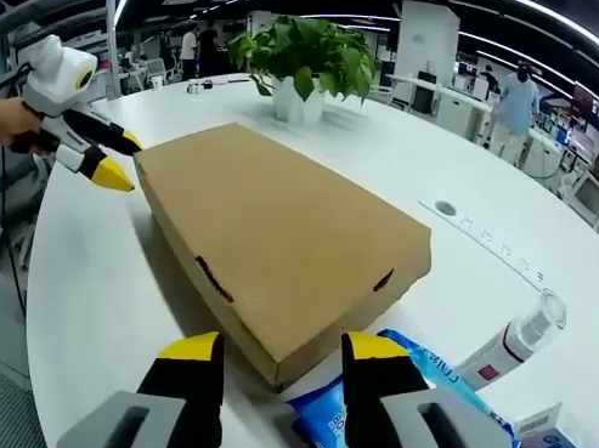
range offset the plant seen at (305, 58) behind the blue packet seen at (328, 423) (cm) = 37.5
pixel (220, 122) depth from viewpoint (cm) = 62.6
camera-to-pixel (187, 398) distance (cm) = 5.9
